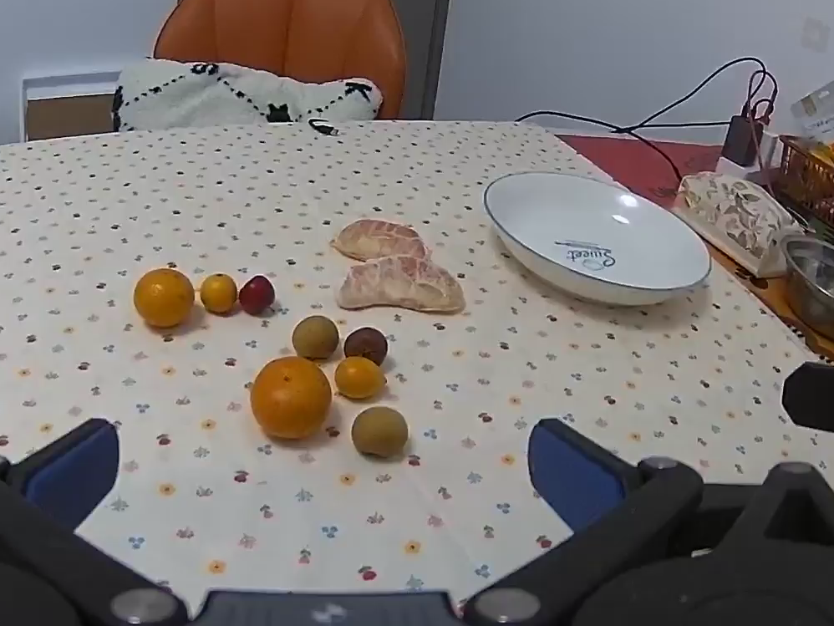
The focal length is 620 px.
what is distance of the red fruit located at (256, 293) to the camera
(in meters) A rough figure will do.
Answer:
0.40 meters
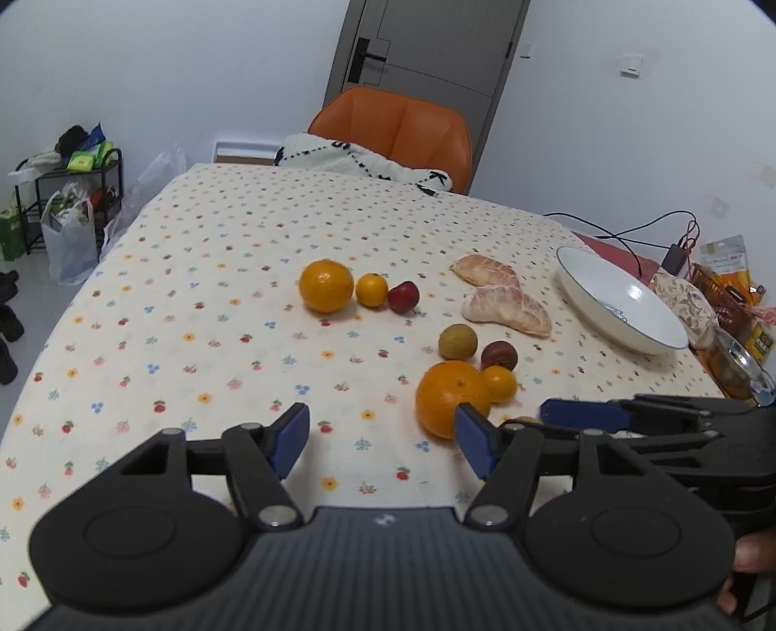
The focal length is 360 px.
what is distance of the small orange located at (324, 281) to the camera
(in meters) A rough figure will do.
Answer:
0.24 meters
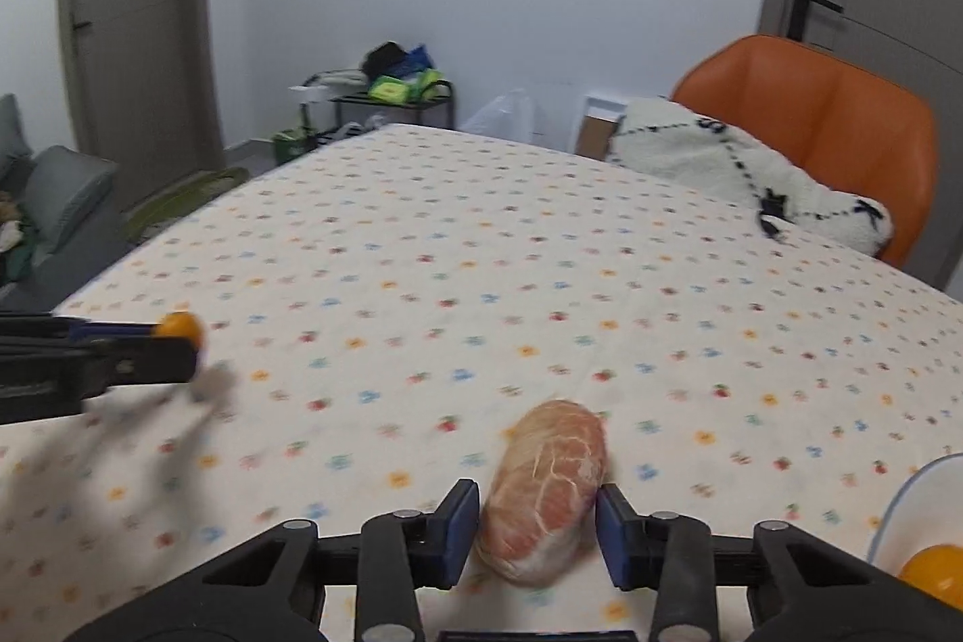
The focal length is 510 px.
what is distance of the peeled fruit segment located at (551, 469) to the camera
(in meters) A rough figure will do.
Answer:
0.14 meters
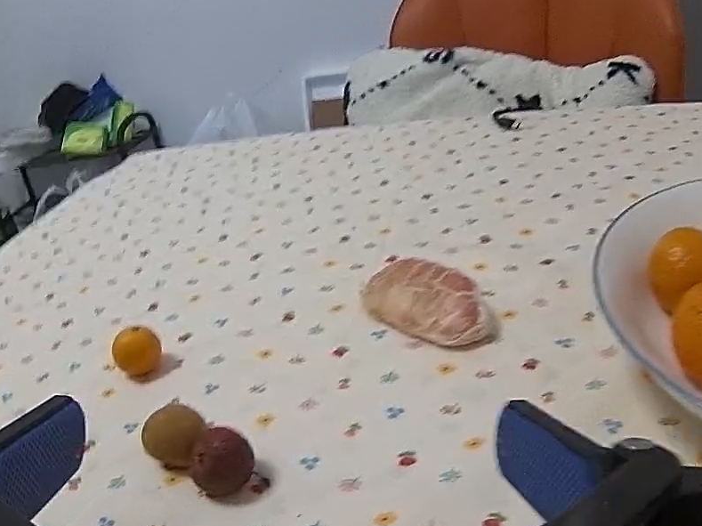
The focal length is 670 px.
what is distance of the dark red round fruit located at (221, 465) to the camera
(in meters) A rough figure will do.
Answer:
0.23 meters
